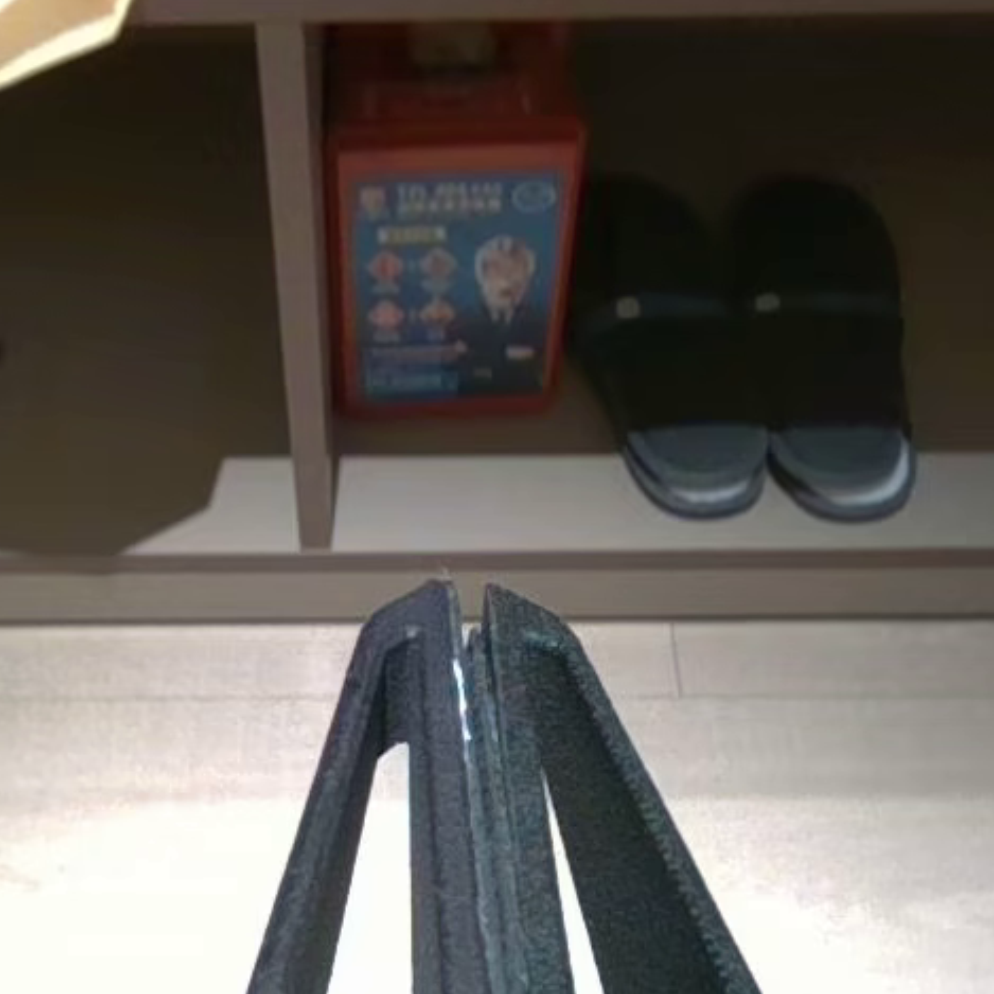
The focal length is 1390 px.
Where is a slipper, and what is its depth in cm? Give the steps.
Pixel: (653, 321)
Edge pixels: (579, 365), (742, 329)
Span in pixels = √((742 - 579)² + (365 - 329)²) = 167 px
Physical span ≈ 10.3 cm
Depth = focal length · physical span / span in pixels = 1390 · 10.3 / 167 = 85.7 cm
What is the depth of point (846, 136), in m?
0.985
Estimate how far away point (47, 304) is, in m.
0.922
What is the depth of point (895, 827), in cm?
79.1
